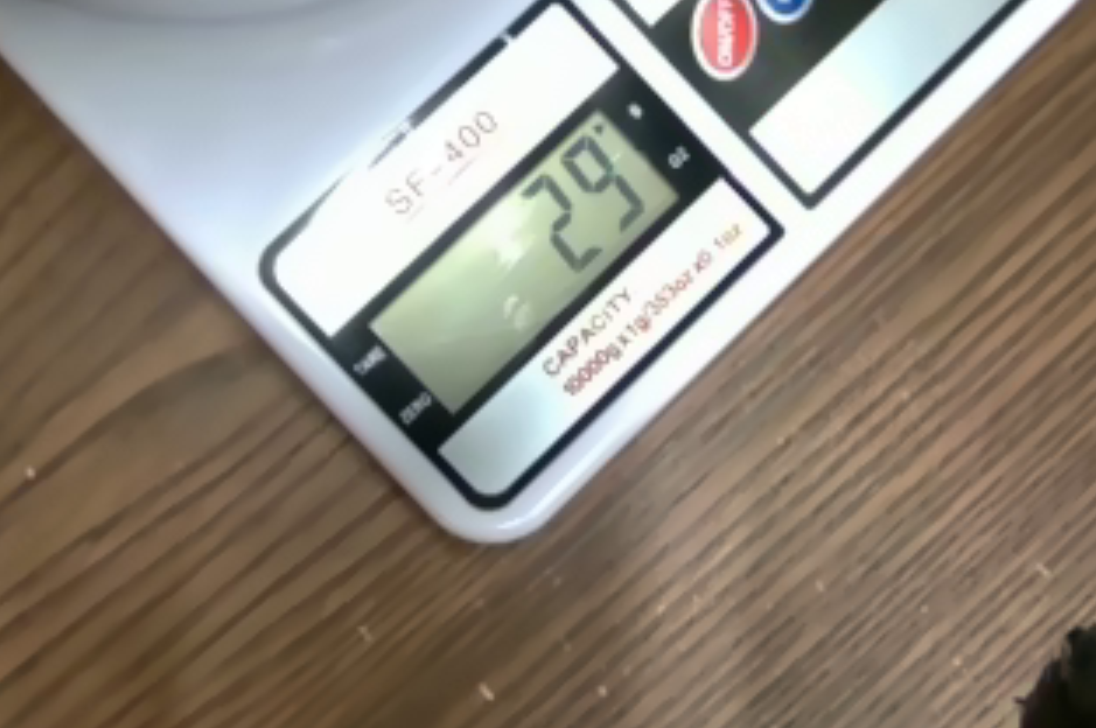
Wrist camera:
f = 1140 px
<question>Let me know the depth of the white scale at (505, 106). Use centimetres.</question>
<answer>Depth: 18.4 centimetres.</answer>
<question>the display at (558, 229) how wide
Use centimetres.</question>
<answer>Probably around 2.0 centimetres.</answer>
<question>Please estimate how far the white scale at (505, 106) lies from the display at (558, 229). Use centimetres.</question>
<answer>It's about 2.1 centimetres.</answer>
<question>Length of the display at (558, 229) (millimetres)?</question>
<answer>It's 50 millimetres long.</answer>
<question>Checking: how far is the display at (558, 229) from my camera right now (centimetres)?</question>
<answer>I'd say 18.4 centimetres.</answer>
